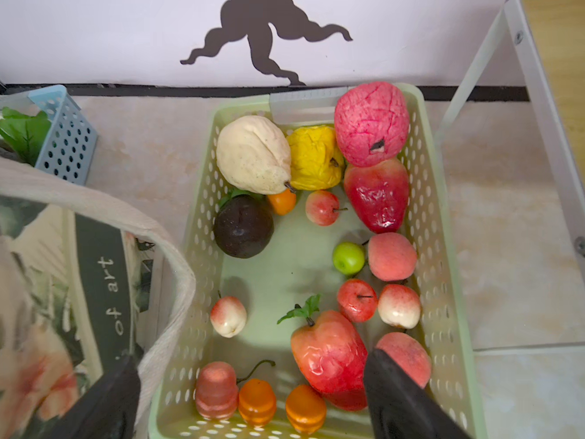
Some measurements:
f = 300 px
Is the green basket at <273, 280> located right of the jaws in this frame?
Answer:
Yes
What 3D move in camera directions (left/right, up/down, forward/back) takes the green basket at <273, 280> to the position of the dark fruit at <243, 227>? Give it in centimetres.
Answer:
Left: 3.0 cm, up: 5.4 cm and back: 2.3 cm
